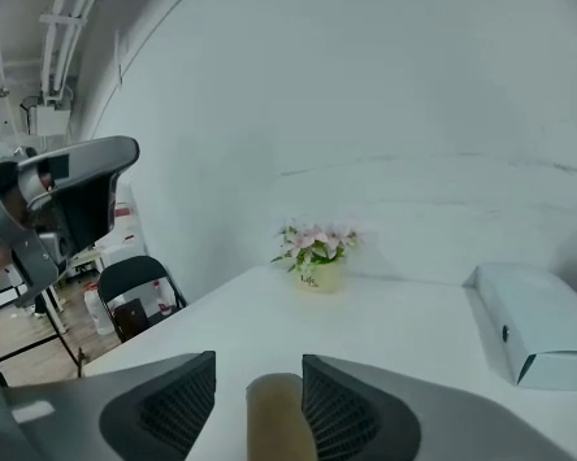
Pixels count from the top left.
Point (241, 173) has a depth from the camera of 66 cm.
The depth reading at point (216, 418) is 16 cm.
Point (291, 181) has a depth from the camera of 59 cm.
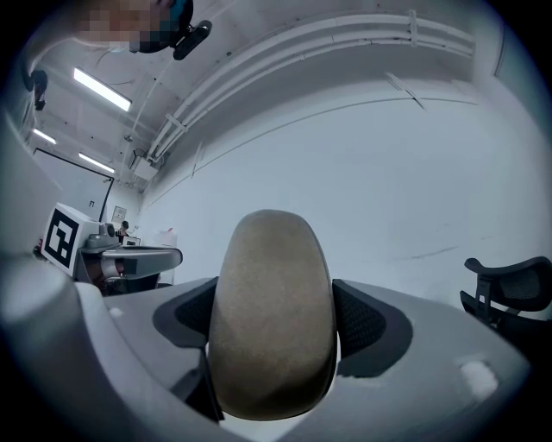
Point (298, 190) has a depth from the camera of 75 cm.
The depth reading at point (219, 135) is 143 cm.
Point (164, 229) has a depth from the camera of 149 cm.
